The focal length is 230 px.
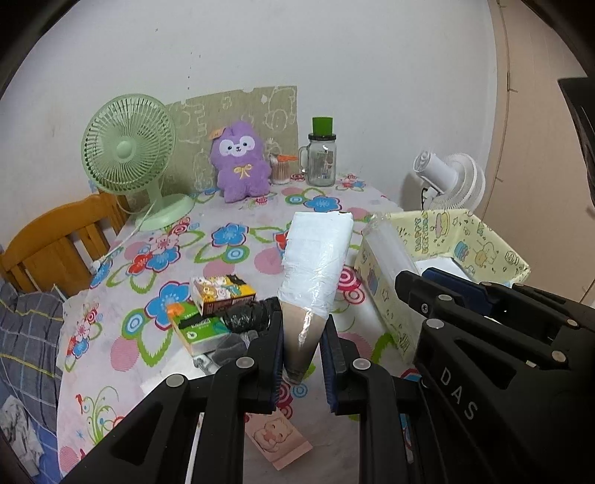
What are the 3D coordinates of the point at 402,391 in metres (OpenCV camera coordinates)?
(0.035, 0.045, 0.063)

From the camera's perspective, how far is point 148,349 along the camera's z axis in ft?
0.77

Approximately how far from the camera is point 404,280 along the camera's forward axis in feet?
0.42

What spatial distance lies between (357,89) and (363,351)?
73.4cm

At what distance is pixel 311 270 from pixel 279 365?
0.167 ft

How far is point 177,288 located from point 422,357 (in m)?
0.34

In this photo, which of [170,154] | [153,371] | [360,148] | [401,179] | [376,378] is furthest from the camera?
[401,179]

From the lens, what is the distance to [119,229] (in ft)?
1.80

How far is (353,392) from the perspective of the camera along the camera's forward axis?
68mm

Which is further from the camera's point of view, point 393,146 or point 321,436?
point 393,146

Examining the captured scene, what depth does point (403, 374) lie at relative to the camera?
21.0 centimetres

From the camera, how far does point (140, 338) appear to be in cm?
24.6

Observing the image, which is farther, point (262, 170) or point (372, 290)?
point (262, 170)

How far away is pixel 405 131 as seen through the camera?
0.70 meters

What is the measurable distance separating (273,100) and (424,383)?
27.45 inches

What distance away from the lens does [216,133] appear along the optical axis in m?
0.52

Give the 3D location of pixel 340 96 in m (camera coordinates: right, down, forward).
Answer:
(0.127, -0.509, 0.573)

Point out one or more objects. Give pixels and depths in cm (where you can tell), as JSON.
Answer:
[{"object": "green tissue pack", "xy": [202, 331], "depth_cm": 22.2}, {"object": "cotton-swab tub", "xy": [281, 169], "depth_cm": 59.3}, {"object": "wooden chair", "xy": [55, 242]}, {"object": "purple plush toy", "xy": [242, 159], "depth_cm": 51.1}, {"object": "green lid", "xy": [322, 126], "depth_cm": 50.2}, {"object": "green fan", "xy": [130, 148], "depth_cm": 30.8}]
